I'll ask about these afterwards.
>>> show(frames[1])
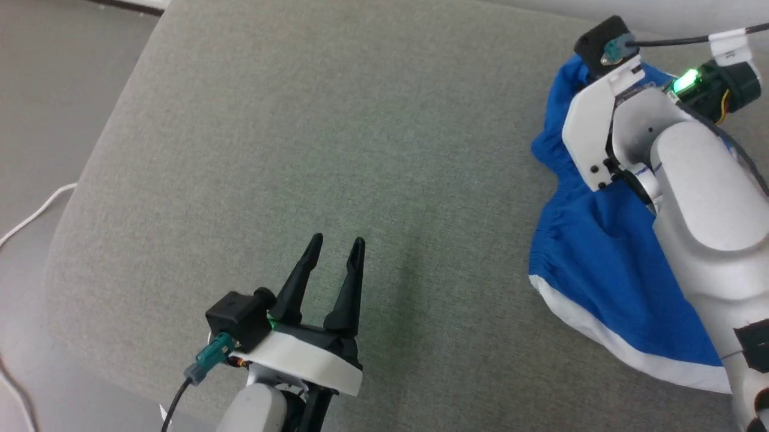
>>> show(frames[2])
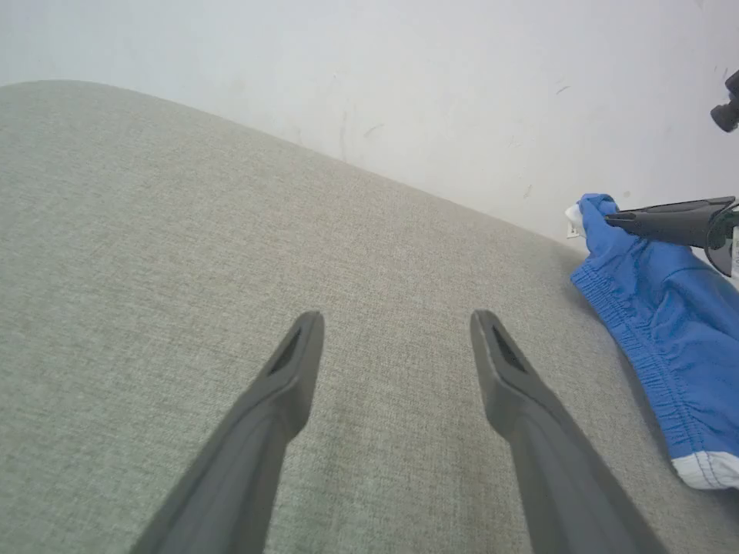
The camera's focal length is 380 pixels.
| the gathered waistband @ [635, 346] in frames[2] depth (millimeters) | 224 |
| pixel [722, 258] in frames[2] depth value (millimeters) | 200 |
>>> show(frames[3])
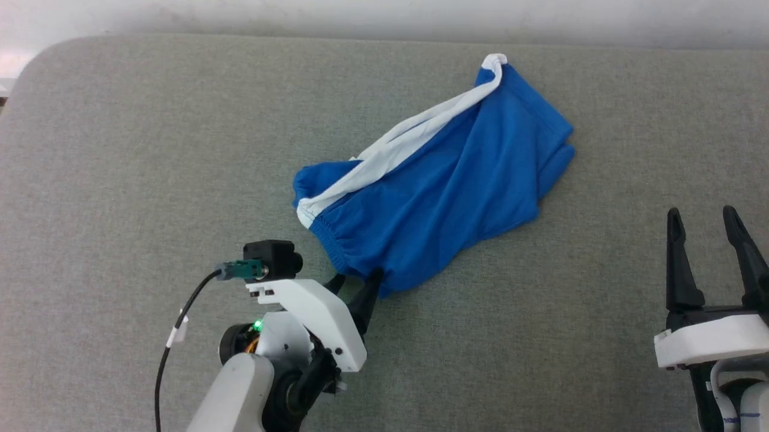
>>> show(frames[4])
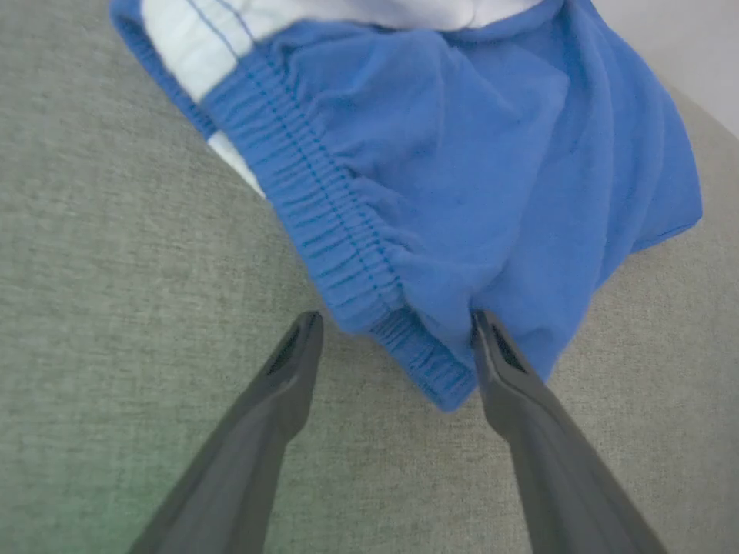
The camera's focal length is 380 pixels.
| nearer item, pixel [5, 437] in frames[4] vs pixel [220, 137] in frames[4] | pixel [5, 437] in frames[4] |
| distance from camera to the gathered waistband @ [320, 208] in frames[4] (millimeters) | 95 |
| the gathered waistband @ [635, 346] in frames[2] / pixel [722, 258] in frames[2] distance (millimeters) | 73 |
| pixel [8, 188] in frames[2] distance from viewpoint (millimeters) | 222 |
